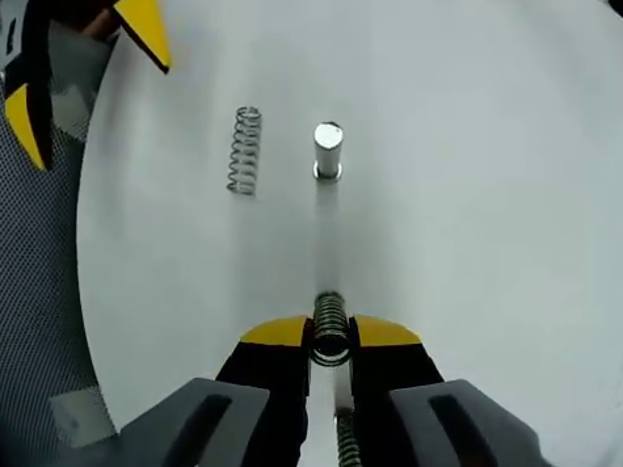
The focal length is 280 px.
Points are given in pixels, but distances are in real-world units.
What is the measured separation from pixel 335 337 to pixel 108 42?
0.317 meters

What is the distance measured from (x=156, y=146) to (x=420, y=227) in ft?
0.592

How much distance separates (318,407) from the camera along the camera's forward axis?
0.151 m

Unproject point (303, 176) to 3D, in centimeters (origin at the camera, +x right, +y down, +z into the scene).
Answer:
(-0.5, -3.3, 15.9)

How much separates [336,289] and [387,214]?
0.169 feet

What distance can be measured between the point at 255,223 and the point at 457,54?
0.636 feet

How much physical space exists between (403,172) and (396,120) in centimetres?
3.5

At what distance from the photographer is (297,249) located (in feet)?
0.514

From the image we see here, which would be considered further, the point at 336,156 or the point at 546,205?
the point at 546,205

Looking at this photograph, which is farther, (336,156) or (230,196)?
(230,196)

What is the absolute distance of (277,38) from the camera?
0.165 metres

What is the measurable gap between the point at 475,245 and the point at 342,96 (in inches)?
5.01

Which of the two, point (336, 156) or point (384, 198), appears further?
point (384, 198)

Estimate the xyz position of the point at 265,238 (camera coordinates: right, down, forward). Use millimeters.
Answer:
(-26, 3, 158)

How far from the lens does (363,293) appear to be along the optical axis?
154 millimetres

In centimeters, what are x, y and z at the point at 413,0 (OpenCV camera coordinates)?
(8.7, -19.5, 16.2)

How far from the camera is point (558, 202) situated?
15.0 cm

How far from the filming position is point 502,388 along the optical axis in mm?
145

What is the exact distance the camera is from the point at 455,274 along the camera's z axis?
152 millimetres

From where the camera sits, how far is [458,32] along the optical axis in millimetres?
160

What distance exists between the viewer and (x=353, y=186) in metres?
0.157
